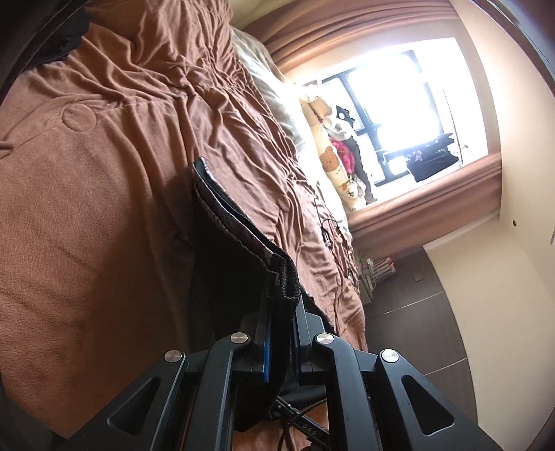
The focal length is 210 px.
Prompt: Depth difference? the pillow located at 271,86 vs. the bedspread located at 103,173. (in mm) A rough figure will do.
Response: Something like 637 millimeters.

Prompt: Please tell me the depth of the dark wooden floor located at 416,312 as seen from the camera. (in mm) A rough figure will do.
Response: The dark wooden floor located at 416,312 sits about 1554 millimeters away.

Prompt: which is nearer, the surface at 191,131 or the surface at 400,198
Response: It's the surface at 191,131.

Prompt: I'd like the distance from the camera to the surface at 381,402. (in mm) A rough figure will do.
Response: Estimated at 52 millimeters.

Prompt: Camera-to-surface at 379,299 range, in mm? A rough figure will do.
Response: The surface at 379,299 sits about 1881 millimeters away.

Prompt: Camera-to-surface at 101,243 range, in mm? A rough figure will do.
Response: Depth: 151 millimeters.

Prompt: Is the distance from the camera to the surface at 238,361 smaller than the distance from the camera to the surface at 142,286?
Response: yes

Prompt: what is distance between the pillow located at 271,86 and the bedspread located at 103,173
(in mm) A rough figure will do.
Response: Approximately 914 millimeters.

